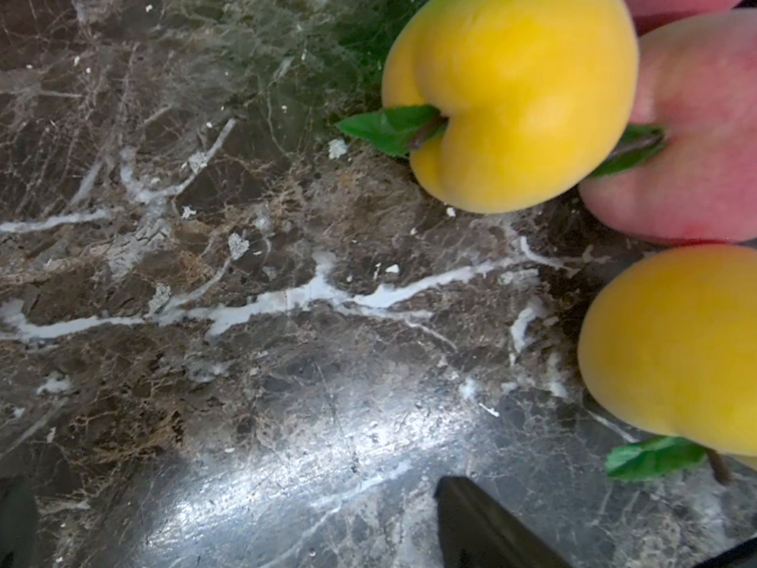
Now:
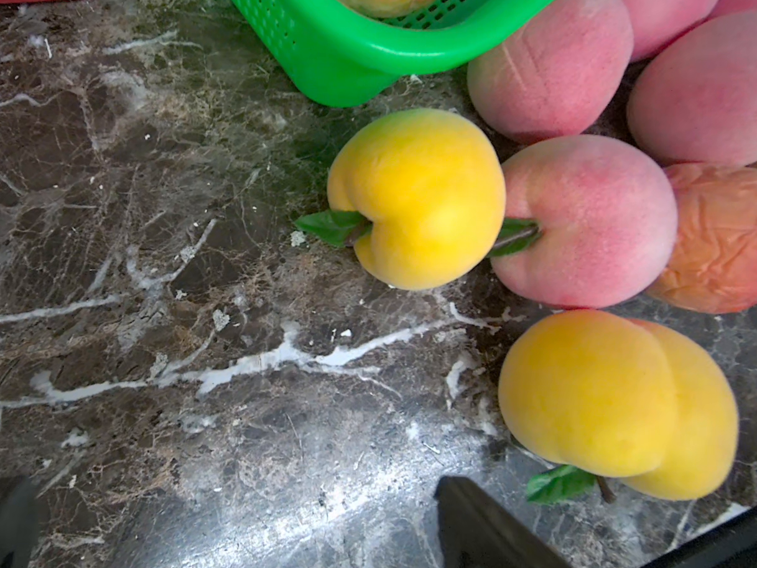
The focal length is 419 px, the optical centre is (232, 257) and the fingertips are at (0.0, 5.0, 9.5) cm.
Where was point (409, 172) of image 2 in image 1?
[520, 34]
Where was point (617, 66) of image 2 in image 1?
out of view
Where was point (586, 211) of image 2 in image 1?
[751, 105]
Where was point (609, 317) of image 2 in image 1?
[755, 253]
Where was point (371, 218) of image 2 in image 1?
[447, 112]
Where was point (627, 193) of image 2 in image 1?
out of view
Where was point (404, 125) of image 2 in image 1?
out of view
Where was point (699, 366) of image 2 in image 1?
out of view
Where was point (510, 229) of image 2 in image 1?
[622, 138]
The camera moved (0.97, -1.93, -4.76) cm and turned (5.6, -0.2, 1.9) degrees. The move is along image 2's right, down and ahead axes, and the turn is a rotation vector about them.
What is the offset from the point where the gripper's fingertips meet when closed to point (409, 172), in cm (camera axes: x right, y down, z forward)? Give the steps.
In image 1: (520, 34)
Lens distortion: small
Without the rotation = (520, 34) rotated by (-5.6, 0.2, -1.9) degrees = (502, 75)
Shift in y = 75 - 172 = -97 px
Pixels from centre = 75 - 257 = -182 px
Depth = (focal length * move down - pixels from centre * move ahead) / shift = (419 * (-1.93) - (-182) * (-4.76)) / (-97) = (-808.67 - 866.32) / (-97) = -1674.99 / (-97) = 17.3 cm
Right of the camera ≈ 7.3 cm
Down from the camera ≈ -3.3 cm
Offset = (right, down, depth) - fingertips = (7.3, -3.3, 17.3) - (0.0, 5.0, 9.5) = (7.3, -8.3, 7.8) cm
Would closing now pinch that exact spot? no
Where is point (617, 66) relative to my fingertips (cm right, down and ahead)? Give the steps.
In image 1: out of view, so can't triangulate
Depth by eye ≈ 21.3 cm
Right of the camera ≈ 19.6 cm
Down from the camera ≈ -9.1 cm
Offset = (right, down, depth) - fingertips = (19.6, -9.1, 21.3) - (0.0, 5.0, 9.5) = (19.6, -14.1, 11.8) cm
Would closing now pinch that exact spot? no
